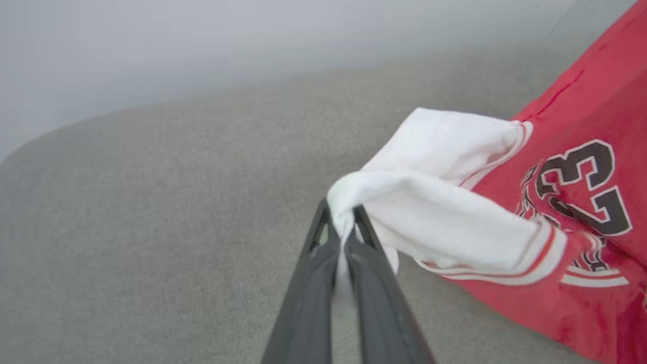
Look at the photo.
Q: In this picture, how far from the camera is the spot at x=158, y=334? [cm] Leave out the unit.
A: 24.7
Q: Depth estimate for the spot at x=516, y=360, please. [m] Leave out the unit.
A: 0.237
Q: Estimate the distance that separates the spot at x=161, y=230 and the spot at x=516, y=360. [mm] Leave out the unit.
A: 325
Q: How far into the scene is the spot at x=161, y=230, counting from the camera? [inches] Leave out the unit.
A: 11.1
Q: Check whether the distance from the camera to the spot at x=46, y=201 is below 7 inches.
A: no
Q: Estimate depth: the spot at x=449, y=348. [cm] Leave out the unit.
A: 23.9
